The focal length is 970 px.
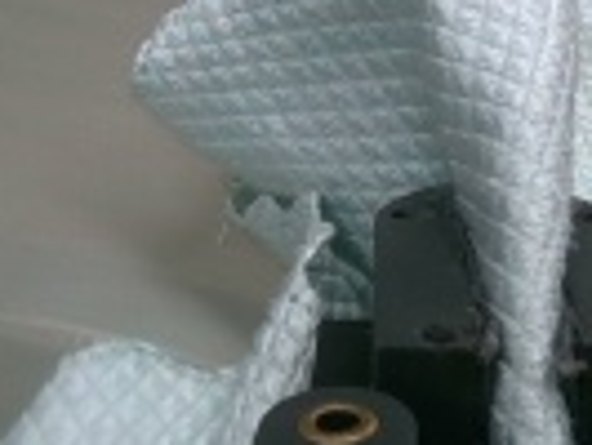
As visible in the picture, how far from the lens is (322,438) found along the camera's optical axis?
0.232 feet

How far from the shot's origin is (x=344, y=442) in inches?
2.74

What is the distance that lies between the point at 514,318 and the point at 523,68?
2.7 cm

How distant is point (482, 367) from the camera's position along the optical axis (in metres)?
0.078

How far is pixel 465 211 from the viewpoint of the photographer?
95 mm

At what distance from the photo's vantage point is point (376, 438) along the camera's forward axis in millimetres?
70

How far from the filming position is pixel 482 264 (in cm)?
9.0

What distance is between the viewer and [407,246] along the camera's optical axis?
94 mm

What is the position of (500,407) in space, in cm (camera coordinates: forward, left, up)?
(8.0, -1.7, -1.6)

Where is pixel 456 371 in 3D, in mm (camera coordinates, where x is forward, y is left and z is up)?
(77, -13, -12)

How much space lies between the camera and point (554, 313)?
84 millimetres

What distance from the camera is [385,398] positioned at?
2.91 inches

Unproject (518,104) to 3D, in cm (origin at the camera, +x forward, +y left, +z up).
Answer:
(9.4, -2.2, 1.2)
